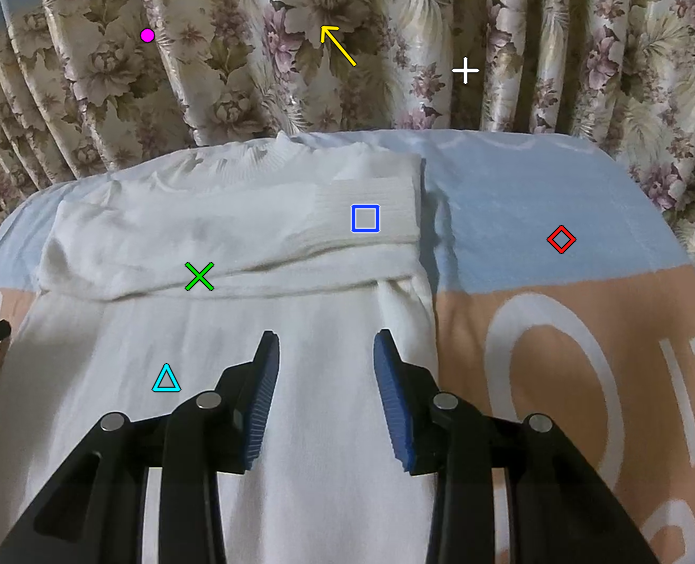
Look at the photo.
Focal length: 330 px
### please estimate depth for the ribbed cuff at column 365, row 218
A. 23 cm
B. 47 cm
A.

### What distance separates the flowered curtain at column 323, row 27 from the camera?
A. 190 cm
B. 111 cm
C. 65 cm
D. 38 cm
D.

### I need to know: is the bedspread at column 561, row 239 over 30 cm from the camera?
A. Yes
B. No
B.

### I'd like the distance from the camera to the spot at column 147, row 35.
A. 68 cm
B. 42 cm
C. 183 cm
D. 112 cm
B.

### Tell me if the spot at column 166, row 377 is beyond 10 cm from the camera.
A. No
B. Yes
B.

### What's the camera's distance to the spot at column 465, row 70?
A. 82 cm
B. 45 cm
B.

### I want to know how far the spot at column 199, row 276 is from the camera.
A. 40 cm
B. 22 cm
B.

